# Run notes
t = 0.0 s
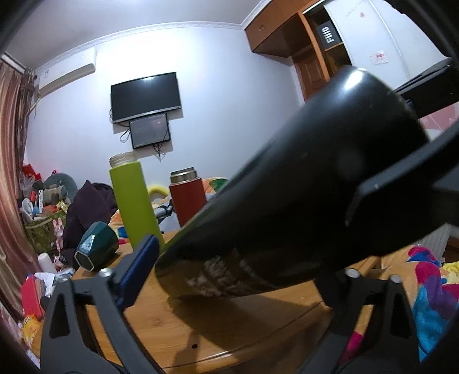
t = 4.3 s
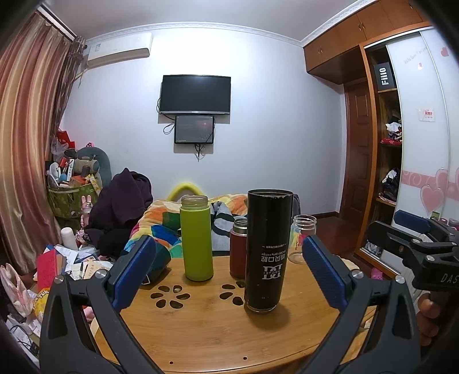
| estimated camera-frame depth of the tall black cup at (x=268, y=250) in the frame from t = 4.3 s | 217 mm. |
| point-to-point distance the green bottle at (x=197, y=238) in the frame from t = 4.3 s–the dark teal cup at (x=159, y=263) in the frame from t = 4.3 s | 105 mm. |
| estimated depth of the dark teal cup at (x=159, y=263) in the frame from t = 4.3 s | 328 mm. |
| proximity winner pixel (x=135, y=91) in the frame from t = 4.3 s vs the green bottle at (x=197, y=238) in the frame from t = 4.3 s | The green bottle at (x=197, y=238) in the frame from t = 4.3 s. |
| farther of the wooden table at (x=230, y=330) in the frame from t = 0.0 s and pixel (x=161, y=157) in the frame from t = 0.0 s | Pixel (x=161, y=157) in the frame from t = 0.0 s. |
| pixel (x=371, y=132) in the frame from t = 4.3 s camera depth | 1644 mm. |
